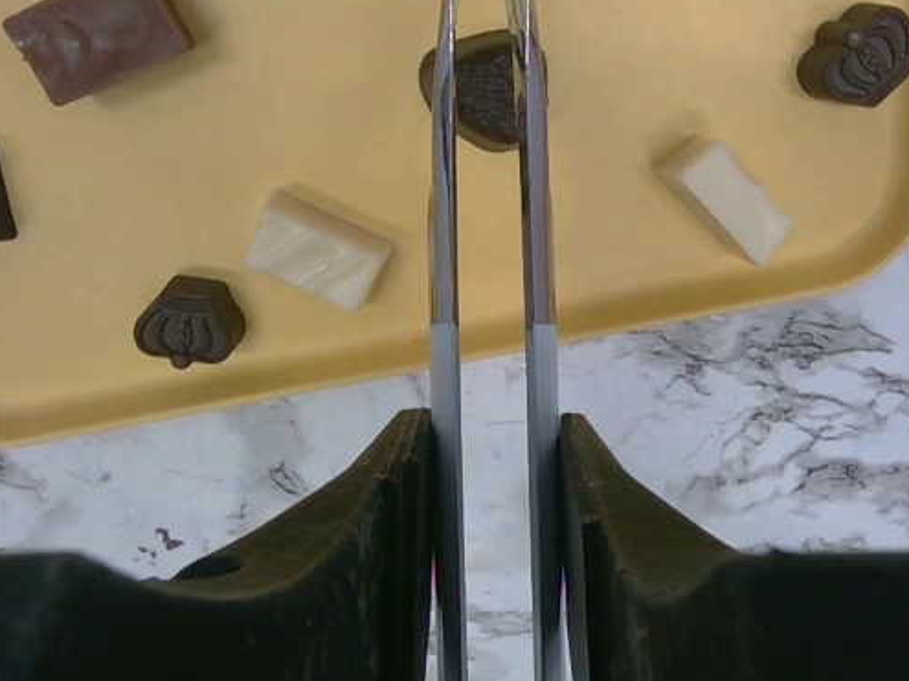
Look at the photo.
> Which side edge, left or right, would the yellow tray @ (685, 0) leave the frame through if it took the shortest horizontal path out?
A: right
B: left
A
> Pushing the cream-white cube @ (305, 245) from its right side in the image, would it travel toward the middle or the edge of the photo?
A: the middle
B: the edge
B
